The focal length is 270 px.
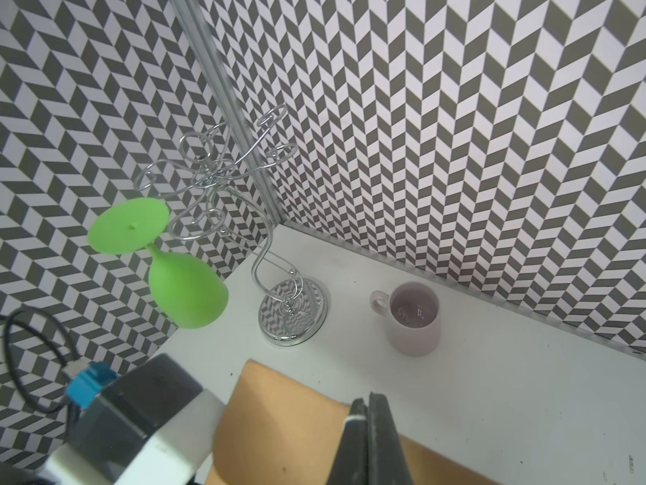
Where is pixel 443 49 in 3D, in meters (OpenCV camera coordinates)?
(0.150, -0.221, 0.328)

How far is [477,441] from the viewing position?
0.375m

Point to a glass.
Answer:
(188,290)

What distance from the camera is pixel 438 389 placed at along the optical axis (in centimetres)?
43.3

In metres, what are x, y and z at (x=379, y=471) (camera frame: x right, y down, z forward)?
(0.013, 0.050, 0.060)

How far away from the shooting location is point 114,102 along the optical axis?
0.487m

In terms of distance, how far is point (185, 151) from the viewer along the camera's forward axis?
598mm

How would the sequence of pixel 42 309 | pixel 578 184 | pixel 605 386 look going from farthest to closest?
1. pixel 42 309
2. pixel 605 386
3. pixel 578 184

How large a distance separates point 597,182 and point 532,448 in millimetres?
356

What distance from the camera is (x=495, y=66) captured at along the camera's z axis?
30.5 centimetres

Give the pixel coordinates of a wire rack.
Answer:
[294,313]

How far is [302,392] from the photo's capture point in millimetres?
121

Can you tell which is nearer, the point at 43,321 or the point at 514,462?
the point at 514,462

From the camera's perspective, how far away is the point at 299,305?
0.588m

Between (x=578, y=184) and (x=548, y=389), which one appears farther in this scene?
(x=548, y=389)

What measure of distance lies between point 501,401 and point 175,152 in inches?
28.90

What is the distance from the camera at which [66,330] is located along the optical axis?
1.682ft

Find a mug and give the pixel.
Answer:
(415, 323)

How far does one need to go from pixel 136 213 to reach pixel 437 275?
1.774 feet

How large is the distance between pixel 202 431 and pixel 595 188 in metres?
0.459
